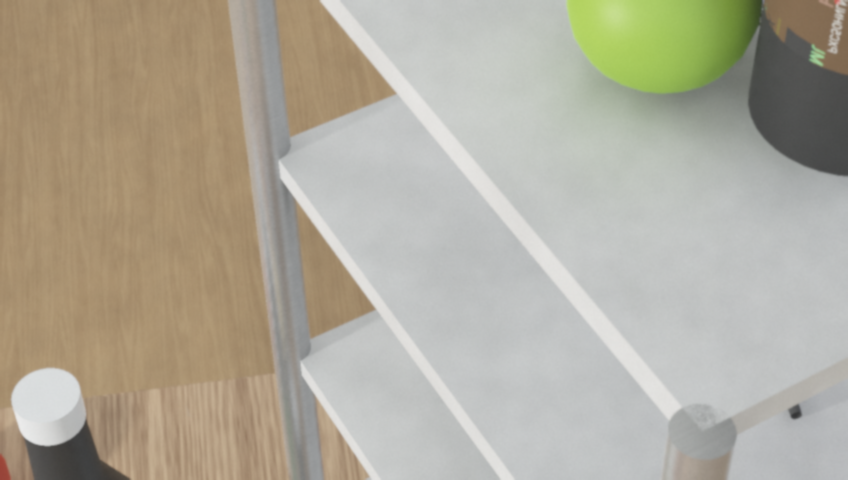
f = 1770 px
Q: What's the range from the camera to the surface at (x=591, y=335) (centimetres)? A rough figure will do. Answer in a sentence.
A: In this image, the depth of the surface at (x=591, y=335) is roughly 66 cm.
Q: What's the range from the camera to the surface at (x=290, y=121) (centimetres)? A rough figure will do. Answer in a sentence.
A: In this image, the depth of the surface at (x=290, y=121) is roughly 239 cm.
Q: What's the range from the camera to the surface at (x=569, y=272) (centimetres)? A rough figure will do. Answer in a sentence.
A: In this image, the depth of the surface at (x=569, y=272) is roughly 51 cm.
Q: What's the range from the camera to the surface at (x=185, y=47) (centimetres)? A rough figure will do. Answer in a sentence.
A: In this image, the depth of the surface at (x=185, y=47) is roughly 249 cm.
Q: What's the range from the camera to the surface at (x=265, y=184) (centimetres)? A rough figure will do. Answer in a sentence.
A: In this image, the depth of the surface at (x=265, y=184) is roughly 73 cm.
